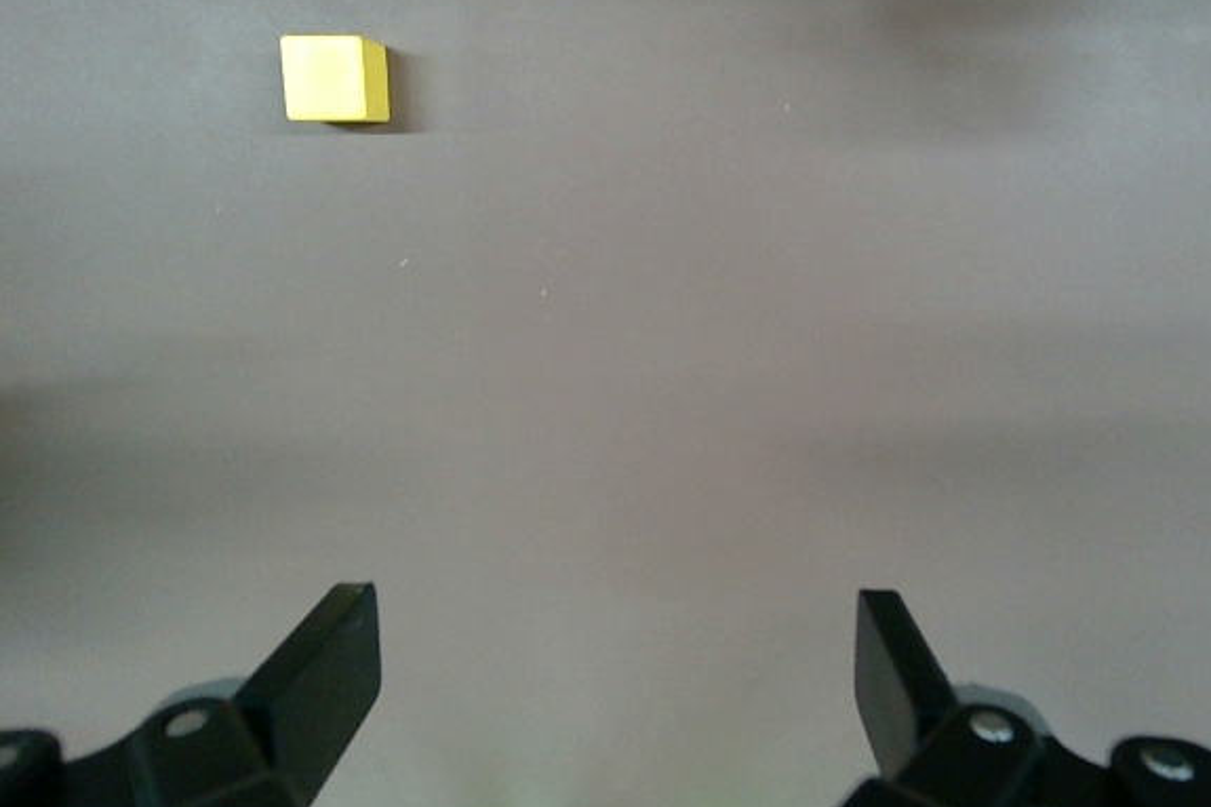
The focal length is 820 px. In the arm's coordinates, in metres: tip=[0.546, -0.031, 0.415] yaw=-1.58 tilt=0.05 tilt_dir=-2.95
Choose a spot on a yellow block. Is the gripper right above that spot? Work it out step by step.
Yellow block: at (333, 76)
Where the gripper would land: (651, 299)
Error right in the picture ~ -0.187 m
Error up in the picture ~ 0.148 m
Picture right, in the arm's axes = (cos(yaw), sin(yaw)) = (cos(-1.58), sin(-1.58)) = (-0.009, -1.000)
Picture up, in the arm's axes = (-sin(yaw), cos(yaw)) = (1.000, -0.009)
Move = error right * picture right + error up * picture up = -0.187 * (-0.009, -1.000) + 0.148 * (1.000, -0.009) = (0.150, 0.186) m
Goal = tip + move = (0.546, -0.031) + (0.150, 0.186) = (0.696, 0.155) m
Distance to move = sqrt(0.150**2 + 0.186**2) = 0.239 m
Lined up (within 0.02 m)? 0.239 >= 0.02, so no
